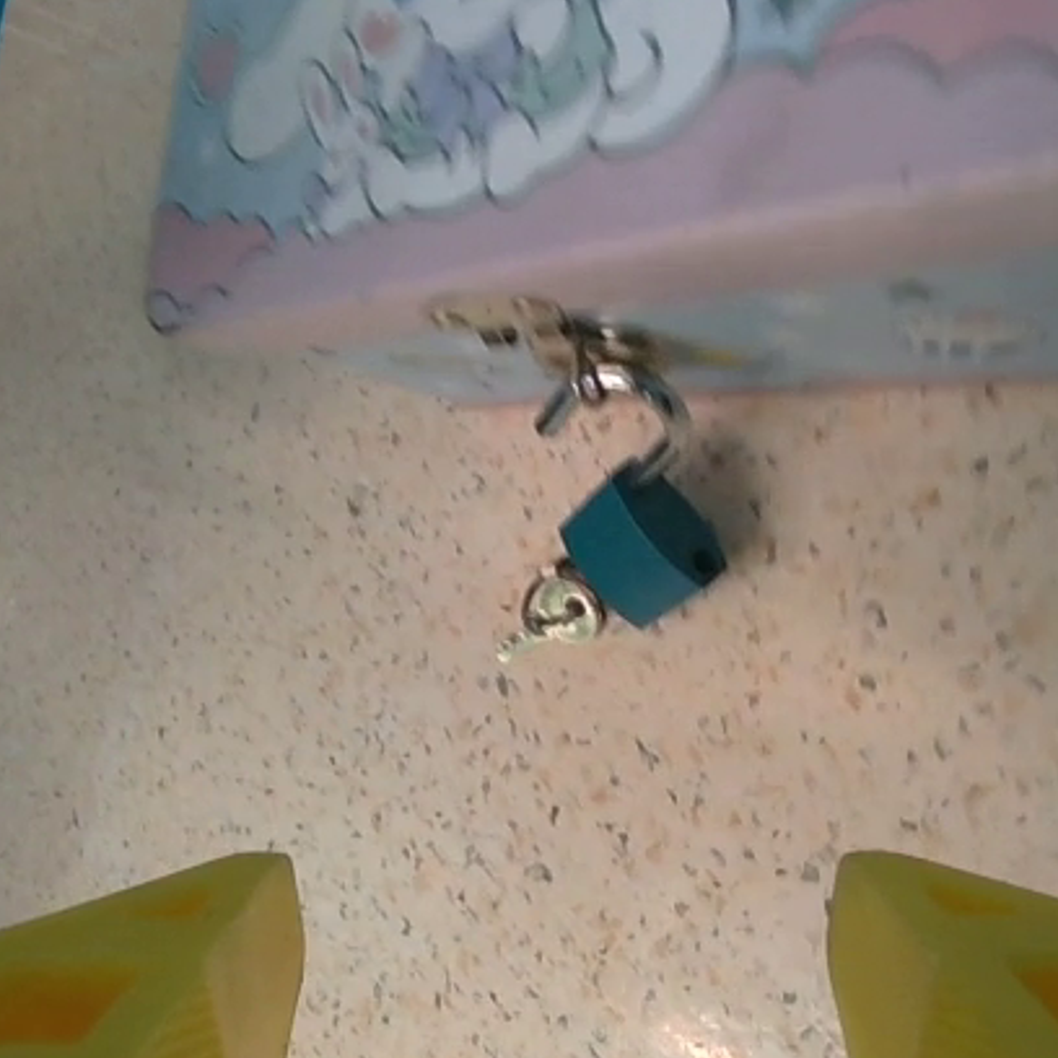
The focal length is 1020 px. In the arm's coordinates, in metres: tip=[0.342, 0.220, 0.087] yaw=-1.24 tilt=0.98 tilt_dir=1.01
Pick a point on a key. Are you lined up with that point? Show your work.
Key: at (551, 615)
Going straight down, the gripper lands at: (925, 853)
Offset right in the image ~ -0.072 m
Offset up in the image ~ 0.044 m
Image right, in the arm's axes = (cos(yaw), sin(yaw)) = (cos(-1.24), sin(-1.24)) = (0.325, -0.946)
Image up, in the arm's axes = (-sin(yaw), cos(yaw)) = (0.946, 0.325)
Move = offset right * image right + offset up * image up = -0.072 * (0.325, -0.946) + 0.044 * (0.946, 0.325) = (0.018, 0.082) m
New position = tip + move = (0.342, 0.220) + (0.018, 0.082) = (0.360, 0.302) m
Length of the move = sqrt(0.018**2 + 0.082**2) = 0.084 m
Lined up (within 0.02 m)? 0.084 >= 0.02, so no
